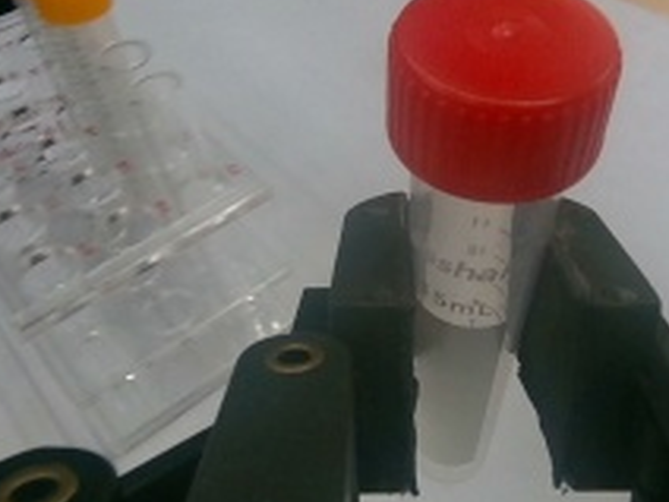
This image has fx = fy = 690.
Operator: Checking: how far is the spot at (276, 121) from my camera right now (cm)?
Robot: 34.6 centimetres
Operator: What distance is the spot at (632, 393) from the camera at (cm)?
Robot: 7.7 centimetres
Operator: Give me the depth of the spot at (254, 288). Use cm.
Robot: 23.9 centimetres
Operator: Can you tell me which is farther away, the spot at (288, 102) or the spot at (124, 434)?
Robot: the spot at (288, 102)
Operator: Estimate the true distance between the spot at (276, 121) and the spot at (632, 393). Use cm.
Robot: 28.8 centimetres
